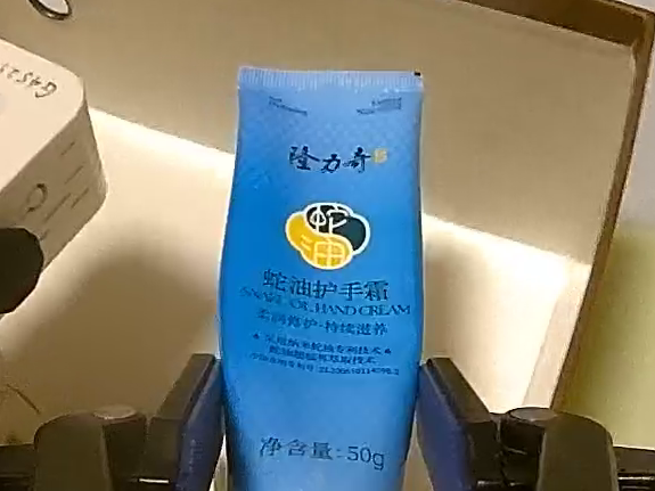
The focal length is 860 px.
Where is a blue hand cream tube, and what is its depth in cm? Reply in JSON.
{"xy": [322, 230], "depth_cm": 16.6}
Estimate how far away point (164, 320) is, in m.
0.285
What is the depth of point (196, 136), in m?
0.322
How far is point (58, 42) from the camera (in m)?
0.311
